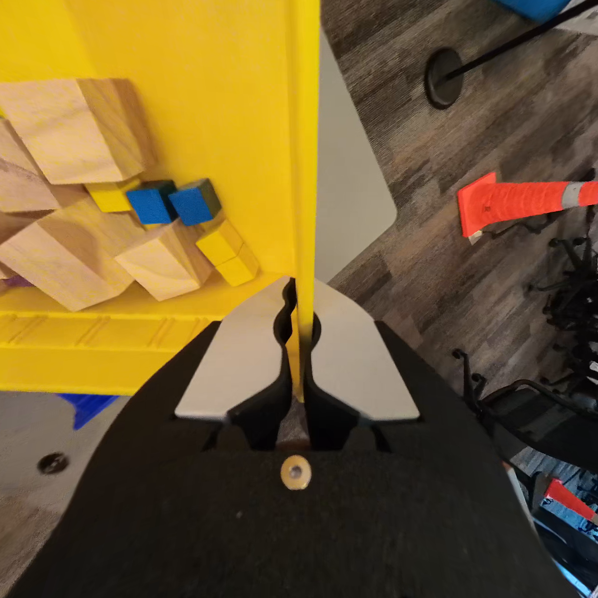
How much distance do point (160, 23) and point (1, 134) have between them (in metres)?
0.09

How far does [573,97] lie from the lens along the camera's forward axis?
1.67 metres

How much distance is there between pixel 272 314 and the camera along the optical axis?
9.8 centimetres

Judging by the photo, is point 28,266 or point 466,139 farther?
point 466,139

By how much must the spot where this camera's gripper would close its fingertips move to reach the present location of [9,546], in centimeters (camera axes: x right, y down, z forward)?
(-112.2, 97.0, 82.8)

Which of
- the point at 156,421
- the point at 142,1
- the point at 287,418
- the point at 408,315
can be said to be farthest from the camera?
the point at 408,315

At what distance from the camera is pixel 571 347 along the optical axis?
2.64 metres

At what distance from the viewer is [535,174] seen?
1708 millimetres

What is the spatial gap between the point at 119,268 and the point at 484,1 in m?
2.06

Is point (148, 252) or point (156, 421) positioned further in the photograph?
point (148, 252)

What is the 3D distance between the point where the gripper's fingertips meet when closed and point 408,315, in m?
1.57

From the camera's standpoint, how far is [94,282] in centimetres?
15.1

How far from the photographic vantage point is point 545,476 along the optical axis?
46.94 inches

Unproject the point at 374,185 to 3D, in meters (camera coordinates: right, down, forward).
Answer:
(0.139, -0.211, 0.465)

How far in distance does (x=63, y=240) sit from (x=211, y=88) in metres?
0.11

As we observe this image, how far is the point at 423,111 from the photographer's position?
4.085 ft

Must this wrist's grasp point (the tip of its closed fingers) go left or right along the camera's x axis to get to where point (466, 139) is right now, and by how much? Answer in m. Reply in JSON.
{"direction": "right", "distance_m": 0.935}

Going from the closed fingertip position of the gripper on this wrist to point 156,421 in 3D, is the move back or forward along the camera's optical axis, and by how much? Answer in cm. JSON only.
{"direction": "back", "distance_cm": 8.2}

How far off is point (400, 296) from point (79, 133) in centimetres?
155.1

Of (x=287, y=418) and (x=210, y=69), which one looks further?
(x=287, y=418)

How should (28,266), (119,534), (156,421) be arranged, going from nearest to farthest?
(119,534), (156,421), (28,266)

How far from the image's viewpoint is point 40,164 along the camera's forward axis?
11.5 cm

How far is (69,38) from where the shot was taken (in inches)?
4.66

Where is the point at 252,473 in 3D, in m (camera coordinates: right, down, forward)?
(-0.009, 0.034, 0.049)

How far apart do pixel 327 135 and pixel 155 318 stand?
15.50 inches

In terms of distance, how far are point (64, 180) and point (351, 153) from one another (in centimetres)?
42.0

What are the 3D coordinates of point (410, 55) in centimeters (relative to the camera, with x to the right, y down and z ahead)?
(50.7, -111.2, 114.5)
